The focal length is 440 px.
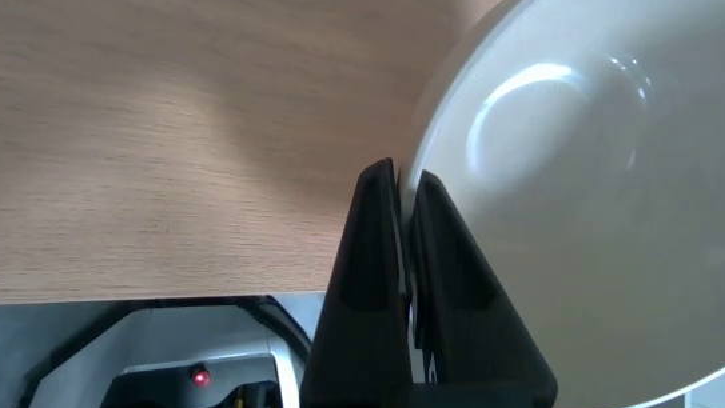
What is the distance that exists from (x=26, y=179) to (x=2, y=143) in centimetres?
1.1

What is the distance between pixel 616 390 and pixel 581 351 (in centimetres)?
1.6

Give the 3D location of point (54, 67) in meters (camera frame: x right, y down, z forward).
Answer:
(-0.089, -0.040, 0.125)

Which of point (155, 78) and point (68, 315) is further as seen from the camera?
point (68, 315)

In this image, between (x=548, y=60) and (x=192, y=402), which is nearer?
(x=548, y=60)

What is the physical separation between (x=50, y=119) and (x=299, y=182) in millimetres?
84

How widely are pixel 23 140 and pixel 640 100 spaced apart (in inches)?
7.99

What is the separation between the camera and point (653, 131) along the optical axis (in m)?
0.162

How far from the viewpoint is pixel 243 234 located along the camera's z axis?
16.4 cm

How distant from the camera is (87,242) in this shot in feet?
0.443

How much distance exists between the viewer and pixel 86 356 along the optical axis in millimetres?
626

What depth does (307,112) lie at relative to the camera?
17.4 cm

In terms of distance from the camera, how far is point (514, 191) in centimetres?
16.8

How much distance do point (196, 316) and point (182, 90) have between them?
638 mm

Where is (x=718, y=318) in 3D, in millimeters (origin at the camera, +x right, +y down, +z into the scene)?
(128, 41, 154)

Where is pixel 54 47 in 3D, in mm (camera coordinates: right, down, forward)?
(-89, -45, 125)

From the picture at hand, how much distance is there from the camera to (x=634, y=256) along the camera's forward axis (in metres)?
0.169

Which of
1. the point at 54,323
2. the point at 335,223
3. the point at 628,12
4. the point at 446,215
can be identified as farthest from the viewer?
the point at 54,323

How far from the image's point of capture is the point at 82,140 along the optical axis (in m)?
0.131

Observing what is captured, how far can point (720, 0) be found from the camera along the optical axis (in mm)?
128

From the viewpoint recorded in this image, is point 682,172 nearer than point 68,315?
Yes

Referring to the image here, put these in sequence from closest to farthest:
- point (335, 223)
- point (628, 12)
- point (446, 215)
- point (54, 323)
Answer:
1. point (446, 215)
2. point (628, 12)
3. point (335, 223)
4. point (54, 323)

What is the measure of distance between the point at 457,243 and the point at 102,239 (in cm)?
11.2
